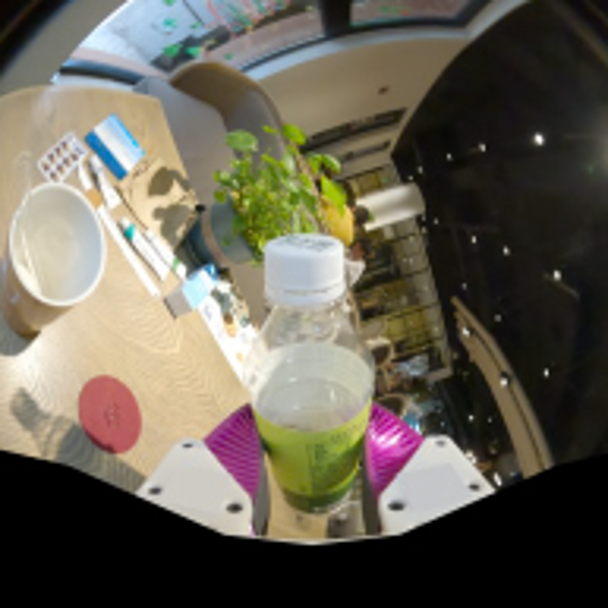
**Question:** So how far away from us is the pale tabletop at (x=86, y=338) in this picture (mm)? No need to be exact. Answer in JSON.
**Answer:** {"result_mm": 230}

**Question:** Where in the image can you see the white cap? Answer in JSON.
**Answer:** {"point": [307, 266]}

